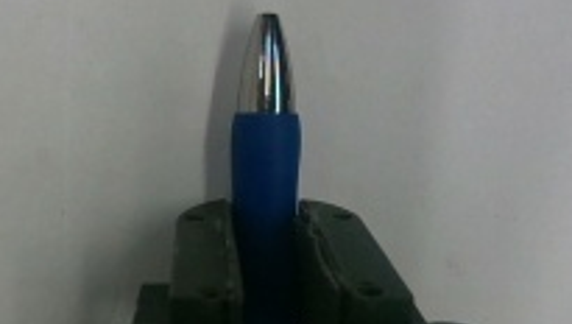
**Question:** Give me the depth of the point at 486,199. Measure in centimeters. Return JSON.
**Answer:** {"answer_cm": 12.8}

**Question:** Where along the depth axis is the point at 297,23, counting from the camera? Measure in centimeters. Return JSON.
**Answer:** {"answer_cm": 11.0}

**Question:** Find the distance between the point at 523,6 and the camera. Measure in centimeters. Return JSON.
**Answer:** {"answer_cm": 12.7}

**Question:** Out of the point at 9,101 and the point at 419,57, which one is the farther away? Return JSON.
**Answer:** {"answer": "point at 419,57"}

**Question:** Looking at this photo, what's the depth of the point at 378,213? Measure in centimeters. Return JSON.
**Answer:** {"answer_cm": 11.9}

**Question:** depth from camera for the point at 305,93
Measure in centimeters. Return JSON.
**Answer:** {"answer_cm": 11.2}

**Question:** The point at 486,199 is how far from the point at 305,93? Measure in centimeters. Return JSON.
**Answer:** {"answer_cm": 4.5}

